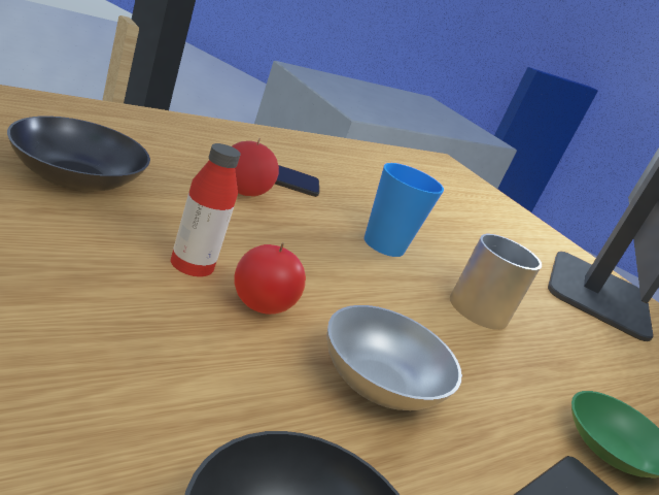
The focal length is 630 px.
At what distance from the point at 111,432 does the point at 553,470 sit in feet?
1.303

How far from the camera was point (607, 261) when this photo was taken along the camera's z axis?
101.2 centimetres

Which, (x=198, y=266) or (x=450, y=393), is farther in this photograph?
(x=198, y=266)

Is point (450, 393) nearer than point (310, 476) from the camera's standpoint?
No

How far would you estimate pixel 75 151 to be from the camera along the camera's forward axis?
813 millimetres

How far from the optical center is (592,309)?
96.3 centimetres

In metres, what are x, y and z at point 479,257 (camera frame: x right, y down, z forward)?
(0.190, 0.012, 0.795)

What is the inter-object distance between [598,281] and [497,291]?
33.2 centimetres

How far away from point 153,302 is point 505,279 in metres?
0.424

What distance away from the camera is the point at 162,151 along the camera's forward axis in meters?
0.940

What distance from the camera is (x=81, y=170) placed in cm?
78.7

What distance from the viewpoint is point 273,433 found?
454mm

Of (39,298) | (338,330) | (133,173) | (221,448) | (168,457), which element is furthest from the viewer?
(133,173)

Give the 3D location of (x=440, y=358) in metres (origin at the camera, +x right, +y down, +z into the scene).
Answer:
(0.114, 0.114, 0.644)

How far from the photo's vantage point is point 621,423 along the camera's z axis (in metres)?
0.696

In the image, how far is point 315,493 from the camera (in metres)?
0.459

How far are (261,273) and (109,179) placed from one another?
0.232m
